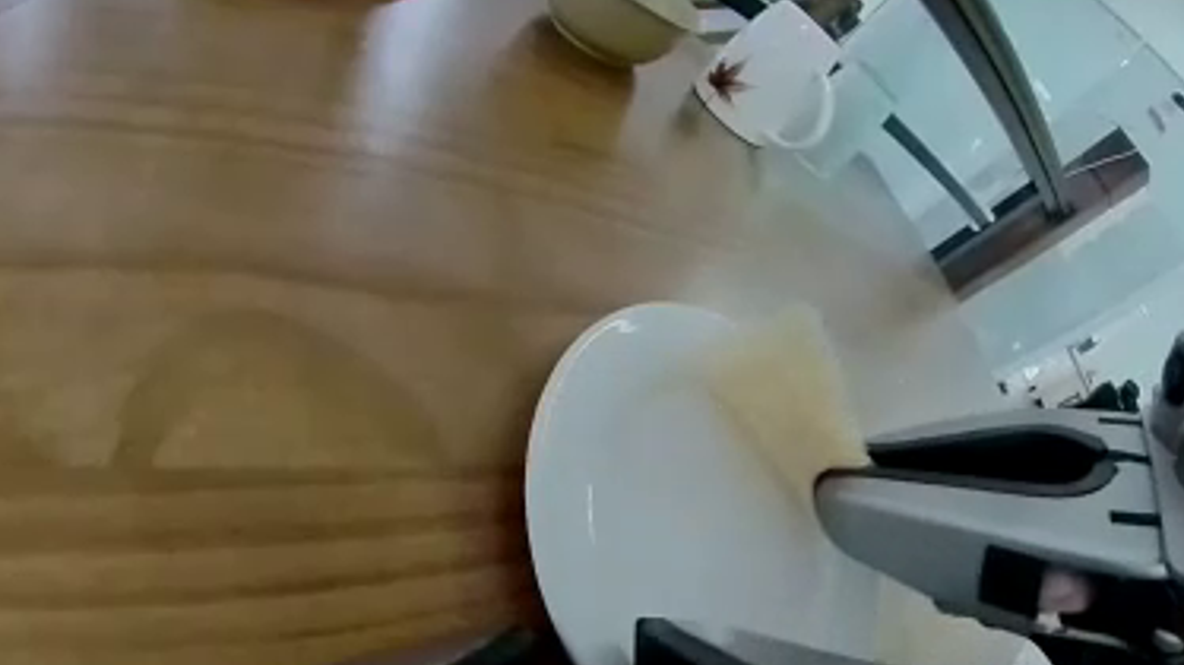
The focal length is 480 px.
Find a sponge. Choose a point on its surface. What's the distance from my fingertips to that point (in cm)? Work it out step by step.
Where the fingertips would meet: at (612, 626), depth ≈ 11.0 cm
Sponge: at (780, 391), depth ≈ 15.9 cm
Ahead = object depth − fingertip depth = 15.9 − 11.0 = 4.9 cm
Right of the fingertips ≈ 6.2 cm
Down from the fingertips ≈ -5.9 cm
Distance = √(ahead² + right² + down²) = √(4.9² + 6.2² + (-5.9)²) = 9.9 cm
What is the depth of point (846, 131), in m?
0.369
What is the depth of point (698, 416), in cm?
16.3
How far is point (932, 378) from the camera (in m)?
0.335
